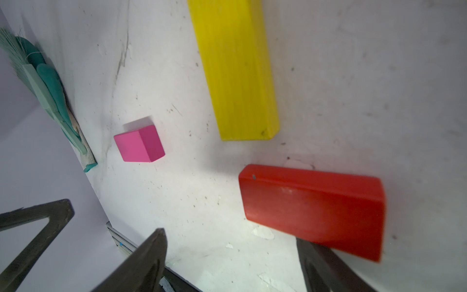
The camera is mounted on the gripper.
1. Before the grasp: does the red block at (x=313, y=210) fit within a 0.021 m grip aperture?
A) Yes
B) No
B
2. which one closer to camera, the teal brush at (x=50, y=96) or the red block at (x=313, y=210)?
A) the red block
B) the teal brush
A
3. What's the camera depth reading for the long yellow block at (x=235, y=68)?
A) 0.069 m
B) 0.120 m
A
